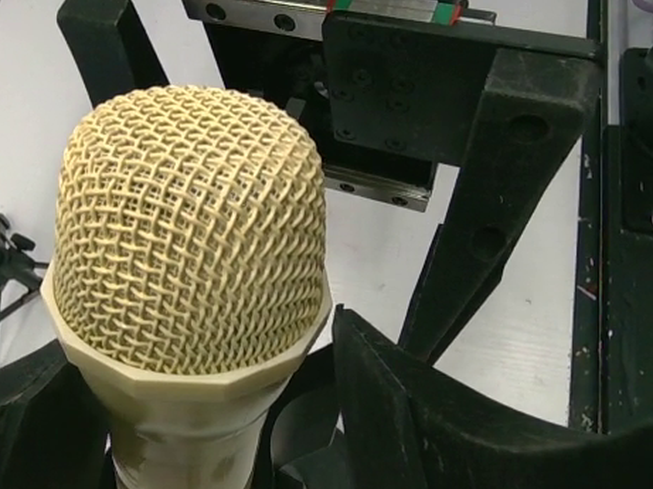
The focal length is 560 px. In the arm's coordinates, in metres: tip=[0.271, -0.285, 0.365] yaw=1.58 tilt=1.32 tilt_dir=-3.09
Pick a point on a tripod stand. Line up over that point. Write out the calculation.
Tripod stand: at (7, 260)
Where the gripper would land: (227, 323)
Gap right in the picture ≈ -0.247 m
Gap up in the picture ≈ 0.150 m
Picture right, in the arm's axes = (cos(yaw), sin(yaw)) = (cos(1.58), sin(1.58)) = (-0.009, 1.000)
Picture up, in the arm's axes = (-sin(yaw), cos(yaw)) = (-1.000, -0.009)
Move = gap right × picture right + gap up × picture up = -0.247 × (-0.009, 1.000) + 0.150 × (-1.000, -0.009) = (-0.148, -0.248) m
New position = tip + move = (0.271, -0.285) + (-0.148, -0.248) = (0.123, -0.533) m
Length of the move = √((-0.148)² + (-0.248)²) = 0.289 m
Lined up to begin with (within 0.02 m)? 0.289 ≥ 0.02, so no
